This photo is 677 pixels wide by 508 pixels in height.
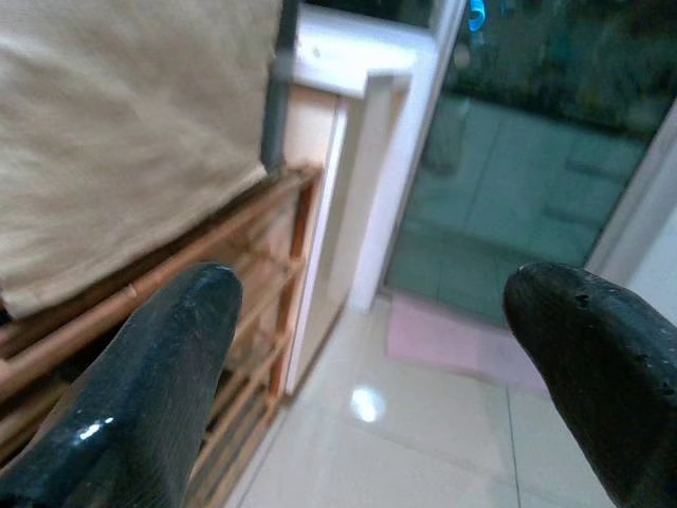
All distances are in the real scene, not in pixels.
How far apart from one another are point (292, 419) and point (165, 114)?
831 mm

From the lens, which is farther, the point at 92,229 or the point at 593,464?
the point at 92,229

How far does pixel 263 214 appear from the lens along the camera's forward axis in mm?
540

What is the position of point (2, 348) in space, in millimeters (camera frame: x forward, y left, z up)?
(257, 203, -59)

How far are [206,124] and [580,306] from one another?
0.361 m

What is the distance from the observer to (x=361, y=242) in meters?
1.251

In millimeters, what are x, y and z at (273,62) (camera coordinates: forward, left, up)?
(482, 74, 212)

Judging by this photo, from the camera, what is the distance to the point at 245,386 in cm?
80.3

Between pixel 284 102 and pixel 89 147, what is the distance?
13.02 inches

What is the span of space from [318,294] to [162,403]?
0.863 metres

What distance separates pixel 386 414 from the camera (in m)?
1.043

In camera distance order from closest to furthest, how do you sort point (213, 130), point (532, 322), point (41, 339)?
point (532, 322)
point (41, 339)
point (213, 130)

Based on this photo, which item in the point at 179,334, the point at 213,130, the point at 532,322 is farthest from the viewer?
the point at 213,130

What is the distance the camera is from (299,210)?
2.493 ft

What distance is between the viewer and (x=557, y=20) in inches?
43.02

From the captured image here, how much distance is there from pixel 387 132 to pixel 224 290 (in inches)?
41.92

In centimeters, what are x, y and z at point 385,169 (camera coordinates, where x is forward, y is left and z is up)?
(119.4, -13.1, 22.5)

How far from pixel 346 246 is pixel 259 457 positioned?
1.667 feet

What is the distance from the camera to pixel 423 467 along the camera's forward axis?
3.083ft

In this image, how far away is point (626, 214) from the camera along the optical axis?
3.863 feet

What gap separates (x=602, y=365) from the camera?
0.232ft

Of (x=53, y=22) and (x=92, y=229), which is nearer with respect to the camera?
(x=53, y=22)

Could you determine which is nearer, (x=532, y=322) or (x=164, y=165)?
(x=532, y=322)
